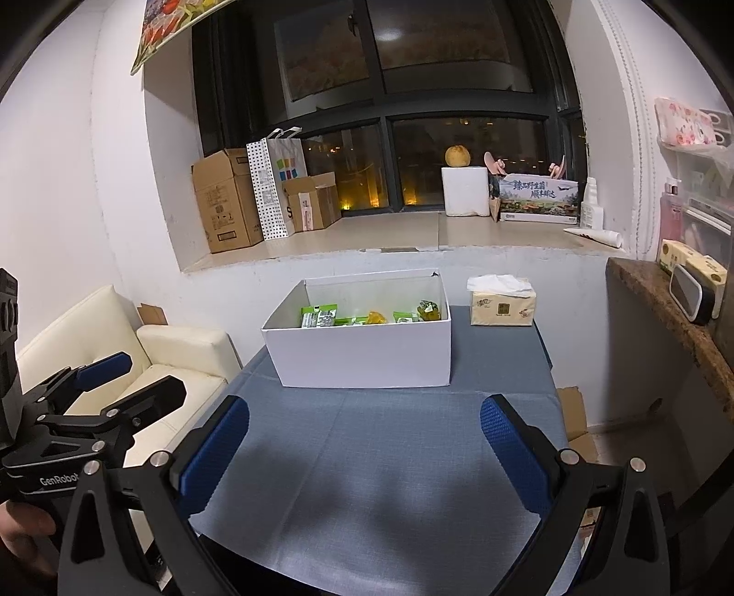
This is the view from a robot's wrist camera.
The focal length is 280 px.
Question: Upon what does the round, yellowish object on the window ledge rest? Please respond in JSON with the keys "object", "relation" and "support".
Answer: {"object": "round yellowish object", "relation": "on", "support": "white block"}

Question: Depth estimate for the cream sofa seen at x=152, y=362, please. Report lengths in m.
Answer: 1.139

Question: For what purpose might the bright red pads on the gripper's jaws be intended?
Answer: The pads are blue, not red; they are presumably for gripping.

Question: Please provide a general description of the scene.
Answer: The photograph shows an indoor room at night, with a cloth-covered table standing before a dark-framed window. An open container holding small packets rests on the table, and cardboard boxes, a bag and other items line the window ledge. A pale sofa is visible to the left, a shelf to the right, and robotic gripper parts in the foreground.

